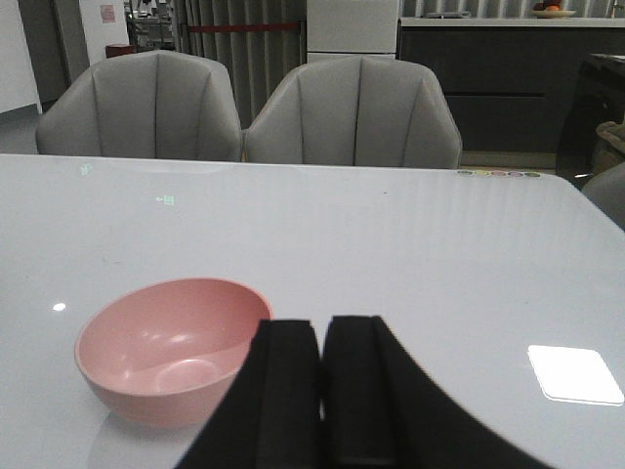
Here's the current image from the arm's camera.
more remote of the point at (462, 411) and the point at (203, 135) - The point at (203, 135).
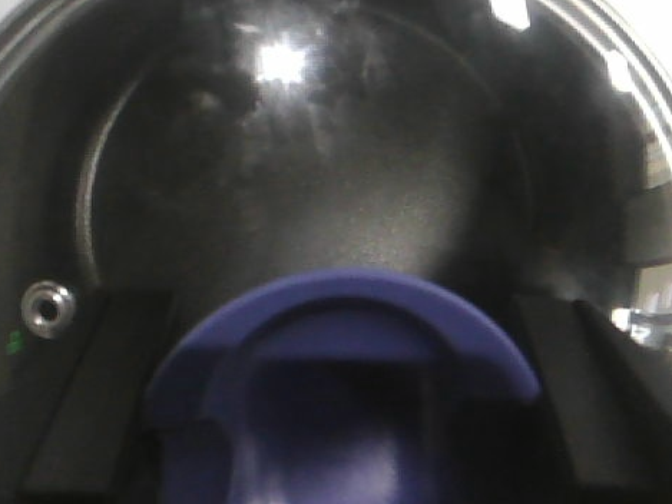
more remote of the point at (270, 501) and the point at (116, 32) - The point at (116, 32).
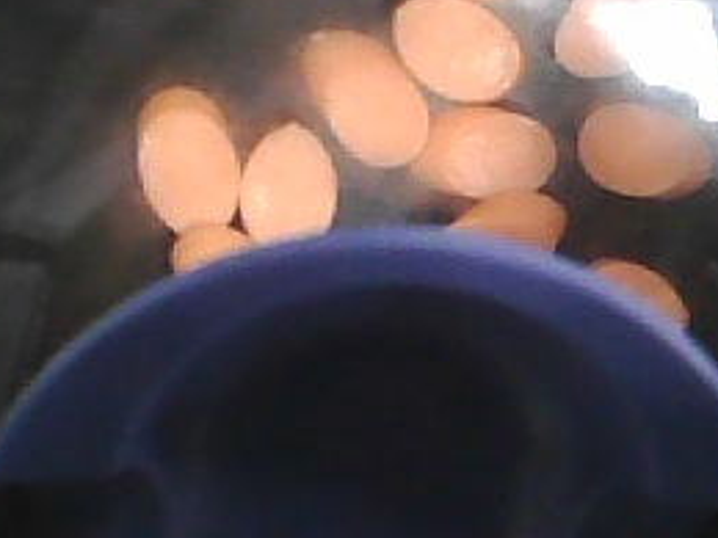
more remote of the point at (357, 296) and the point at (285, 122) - The point at (285, 122).
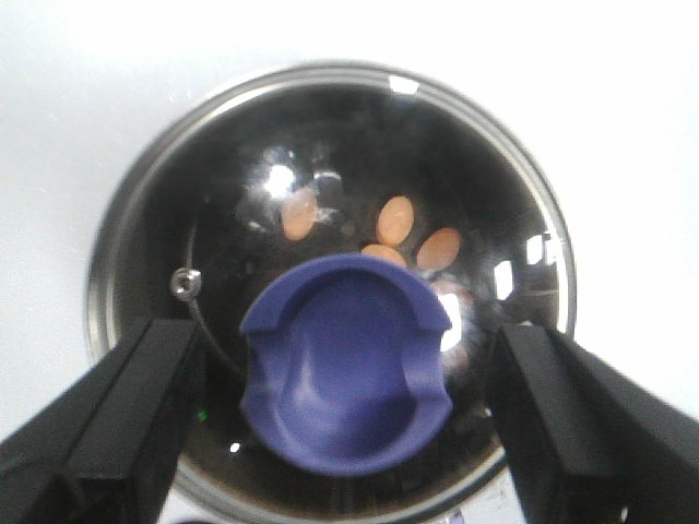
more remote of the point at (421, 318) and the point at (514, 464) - The point at (421, 318).
